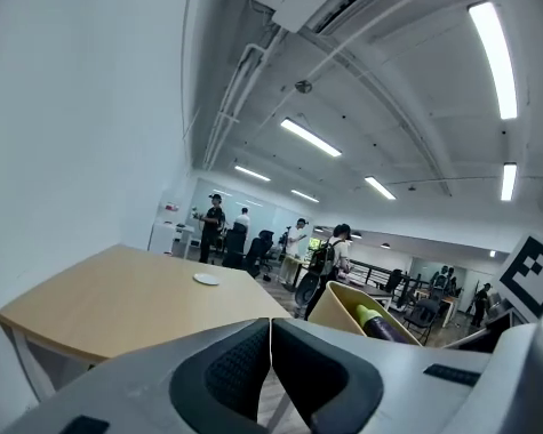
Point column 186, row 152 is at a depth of 2.95 m.
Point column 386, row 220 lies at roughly 4.57 m from the camera.
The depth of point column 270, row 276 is 4.24 m.
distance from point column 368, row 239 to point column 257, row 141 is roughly 4.35 m
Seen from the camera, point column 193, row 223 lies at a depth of 4.75 m.
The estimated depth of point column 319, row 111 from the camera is 2.90 m.
